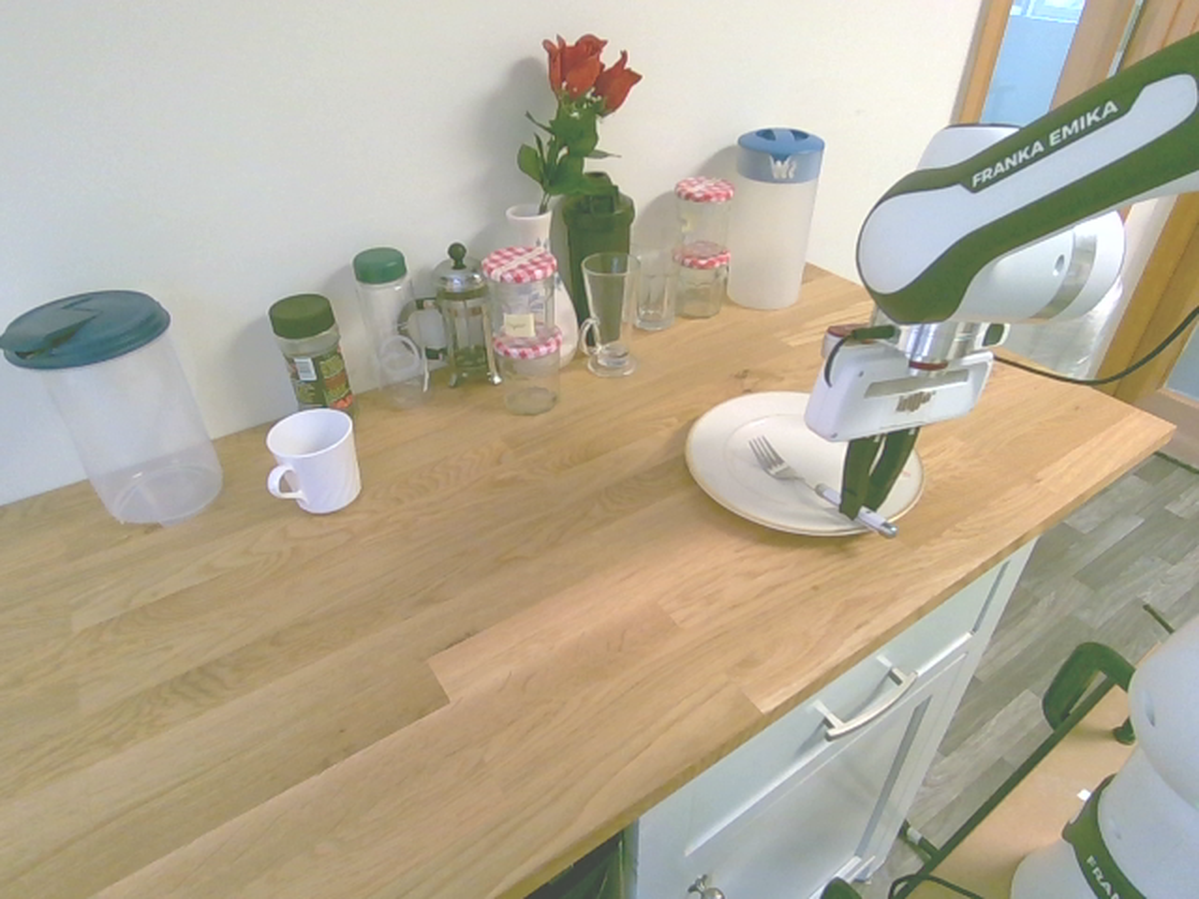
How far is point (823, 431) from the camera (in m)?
0.615
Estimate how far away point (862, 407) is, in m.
0.619
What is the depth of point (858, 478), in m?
0.689
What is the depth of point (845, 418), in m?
0.615
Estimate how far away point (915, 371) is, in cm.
62.1
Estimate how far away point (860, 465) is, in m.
0.681
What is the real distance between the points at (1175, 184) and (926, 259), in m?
0.127
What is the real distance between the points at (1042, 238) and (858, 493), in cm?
32.5
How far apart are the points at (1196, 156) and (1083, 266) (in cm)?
14.9
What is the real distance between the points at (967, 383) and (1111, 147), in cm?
33.6
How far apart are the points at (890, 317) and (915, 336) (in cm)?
10.6
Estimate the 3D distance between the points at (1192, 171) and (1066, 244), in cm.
12.7
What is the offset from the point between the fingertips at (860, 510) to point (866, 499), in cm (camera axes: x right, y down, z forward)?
-0.3, -1.3, -2.5
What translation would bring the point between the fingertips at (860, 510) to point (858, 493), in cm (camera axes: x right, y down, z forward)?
-1.1, -1.8, -2.6
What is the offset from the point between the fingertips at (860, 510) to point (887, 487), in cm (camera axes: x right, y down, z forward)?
1.9, -2.3, -1.7
